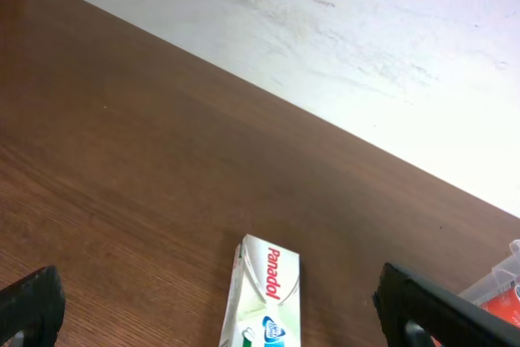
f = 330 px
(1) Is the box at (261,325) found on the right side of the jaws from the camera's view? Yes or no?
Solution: yes
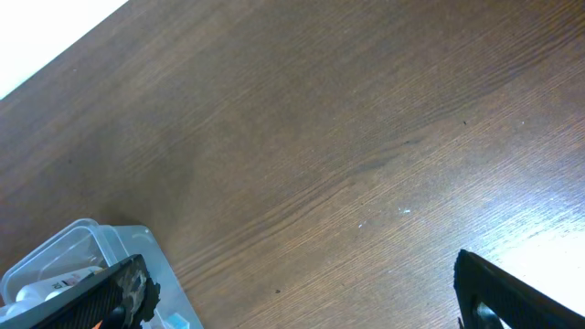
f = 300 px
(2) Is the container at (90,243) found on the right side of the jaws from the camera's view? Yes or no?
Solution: no
